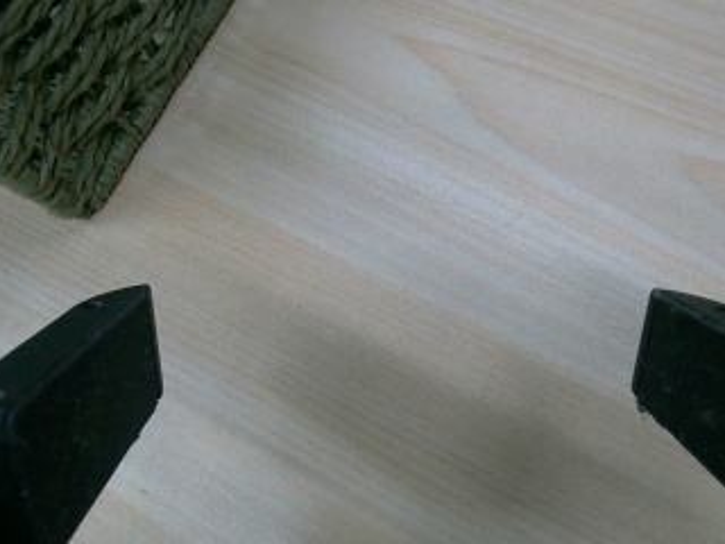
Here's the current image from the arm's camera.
which of the spot at pixel (94, 461) and the spot at pixel (442, 53) does the camera see from farther away
spot at pixel (442, 53)

which of the spot at pixel (427, 481) and the spot at pixel (78, 456) does the camera see from farther away
spot at pixel (427, 481)

which of the spot at pixel (465, 32) and the spot at pixel (565, 431) does the camera see from farther away
spot at pixel (465, 32)

So is the spot at pixel (504, 245) further from the camera than 0.3 m, would you say? Answer yes or no.
No.

dist the spot at pixel (94, 461) to the spot at pixel (504, 245), in meters? Just the number.
0.103

If you stretched a string from the spot at pixel (78, 456) straight to the spot at pixel (427, 481), how long would it be, in meters? Just the number.
0.081

